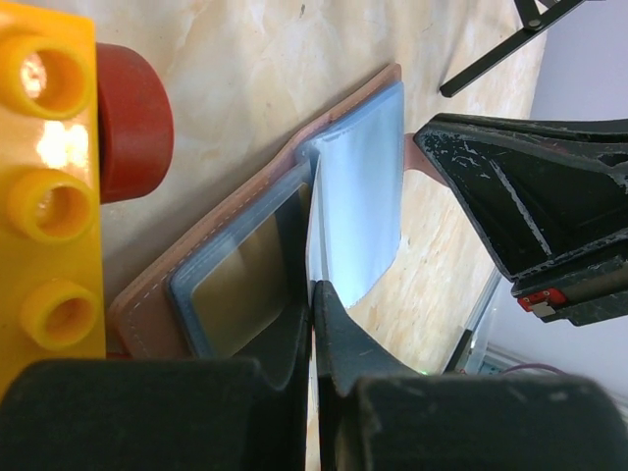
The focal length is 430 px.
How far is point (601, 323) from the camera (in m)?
0.716
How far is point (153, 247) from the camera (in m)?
0.108
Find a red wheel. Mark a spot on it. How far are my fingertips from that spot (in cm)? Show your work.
Where the fingertips would meet: at (315, 290), depth ≈ 14.9 cm
Red wheel: at (132, 103), depth ≈ 6.5 cm
Ahead = object depth − fingertip depth = 6.5 − 14.9 = -8.4 cm
Right of the fingertips ≈ -2.8 cm
Down from the fingertips ≈ -4.0 cm
Total distance = √(ahead² + right² + down²) = √((-8.4)² + (-2.8)² + (-4.0)²) = 9.7 cm
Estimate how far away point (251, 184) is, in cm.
12.9
